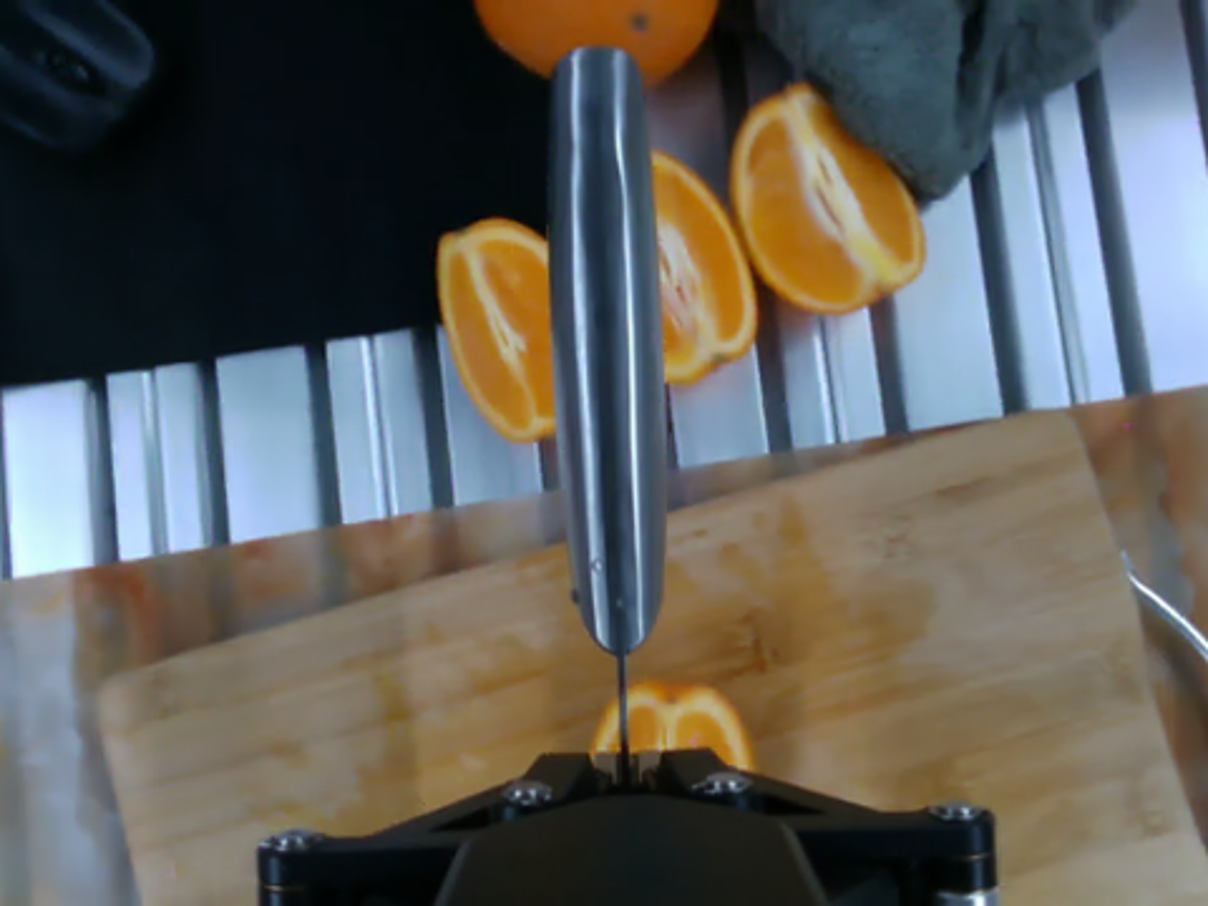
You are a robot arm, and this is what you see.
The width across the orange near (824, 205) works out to 2.0 in.
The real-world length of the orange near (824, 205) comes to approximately 2.8 in.
